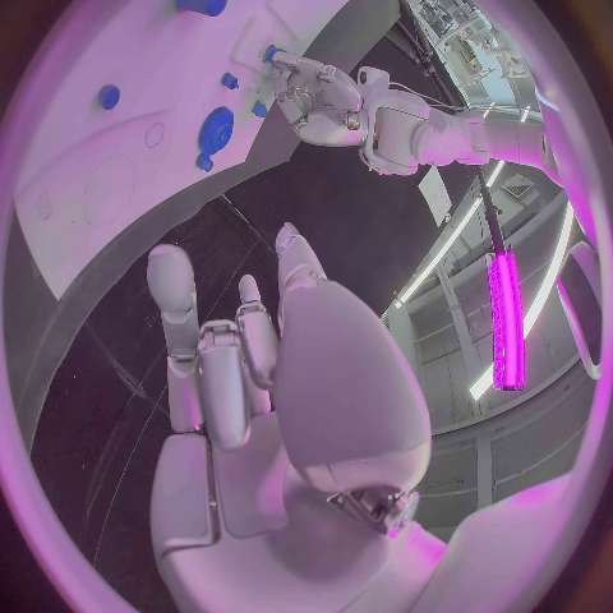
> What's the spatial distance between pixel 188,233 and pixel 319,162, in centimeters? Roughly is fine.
Close to 75 cm.
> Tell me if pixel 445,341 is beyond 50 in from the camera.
yep
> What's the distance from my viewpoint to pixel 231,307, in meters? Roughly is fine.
Estimated at 0.78 m.
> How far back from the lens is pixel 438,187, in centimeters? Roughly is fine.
Looks like 88 cm.
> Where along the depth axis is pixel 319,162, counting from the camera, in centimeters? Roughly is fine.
It's about 85 cm away.
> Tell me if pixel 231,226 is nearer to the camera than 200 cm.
yep
